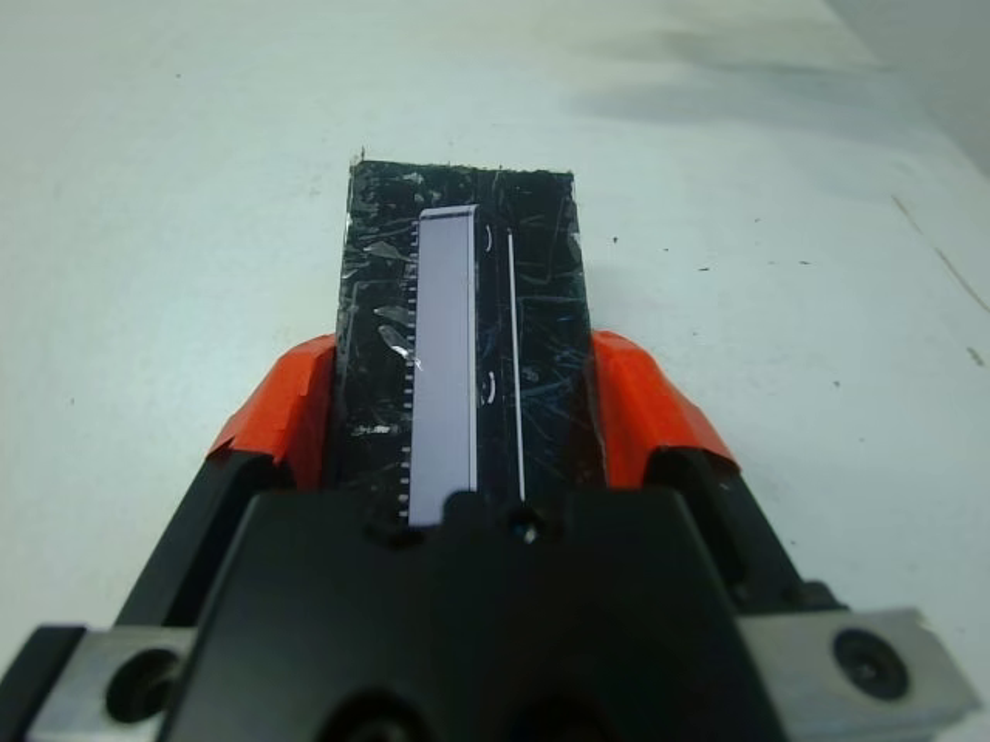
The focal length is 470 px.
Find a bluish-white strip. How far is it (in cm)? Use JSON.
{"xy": [441, 354], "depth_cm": 10.8}
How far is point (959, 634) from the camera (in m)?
0.10
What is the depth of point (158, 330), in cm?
15.1
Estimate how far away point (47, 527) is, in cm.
11.8
